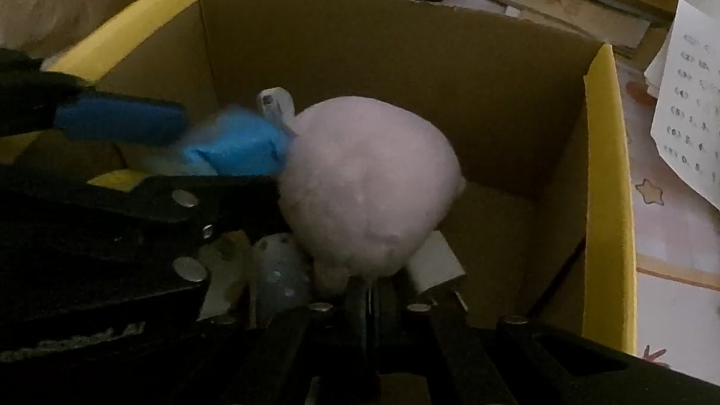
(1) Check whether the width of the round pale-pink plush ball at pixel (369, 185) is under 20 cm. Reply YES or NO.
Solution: YES.
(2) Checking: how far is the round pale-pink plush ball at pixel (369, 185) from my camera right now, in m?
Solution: Looks like 0.165 m.
